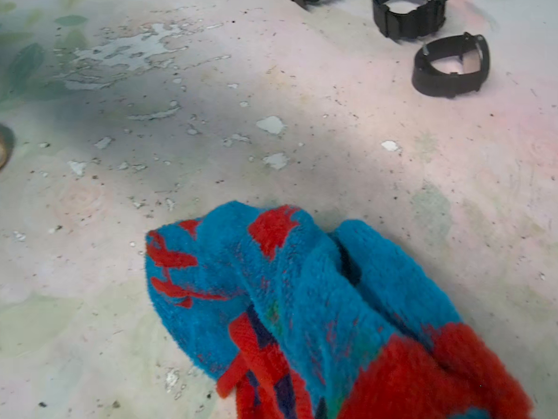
### distance camera the spot at 80,238
Approximately 0.237 m.

### How far off is the spot at 236,396 from whoever took this picture?
Approximately 0.168 m.

### Tell me the depth offset from the spot at 550,231 to the spot at 295,45.
Approximately 0.113 m.

### From this vantage point, how far off is the spot at 68,408?
Approximately 0.189 m.

### Along the viewing direction, how far away is the spot at 404,167?
Approximately 0.240 m.

### At what distance from the camera does the spot at 406,57 appear?
Approximately 0.300 m.

